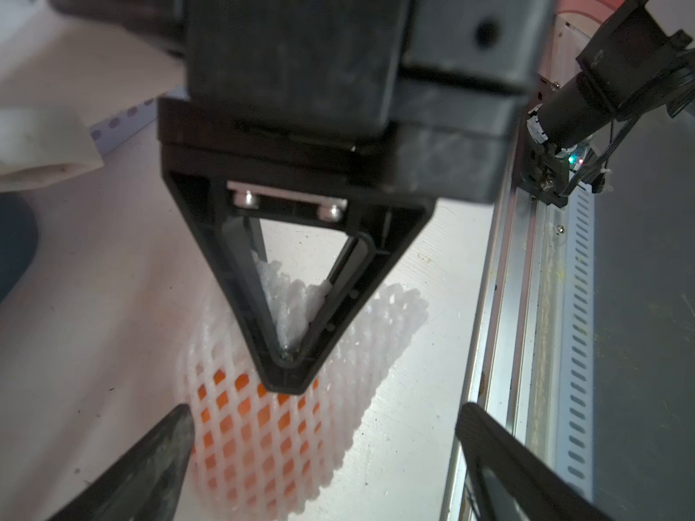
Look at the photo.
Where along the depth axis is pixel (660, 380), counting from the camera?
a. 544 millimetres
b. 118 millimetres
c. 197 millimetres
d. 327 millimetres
d.
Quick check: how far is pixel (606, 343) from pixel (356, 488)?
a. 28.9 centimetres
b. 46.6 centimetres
a.
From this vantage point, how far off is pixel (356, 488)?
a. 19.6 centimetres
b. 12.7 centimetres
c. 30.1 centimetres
a.
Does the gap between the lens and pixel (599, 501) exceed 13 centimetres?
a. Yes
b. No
a.
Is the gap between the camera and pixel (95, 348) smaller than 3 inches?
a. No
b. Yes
a.
